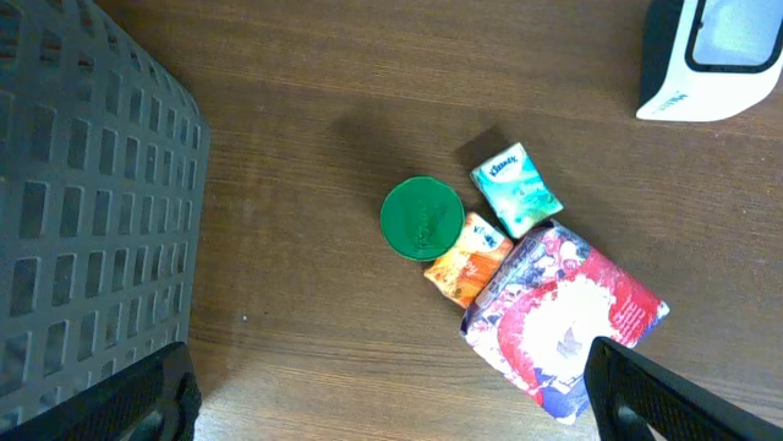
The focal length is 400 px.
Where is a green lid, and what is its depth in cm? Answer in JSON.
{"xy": [422, 218], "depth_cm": 31.0}
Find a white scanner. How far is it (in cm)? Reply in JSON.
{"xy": [716, 55], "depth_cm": 31.9}
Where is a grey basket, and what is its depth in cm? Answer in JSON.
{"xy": [86, 221], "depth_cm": 23.1}
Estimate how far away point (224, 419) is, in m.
0.395
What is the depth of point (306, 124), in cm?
39.9
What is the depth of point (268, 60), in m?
0.402
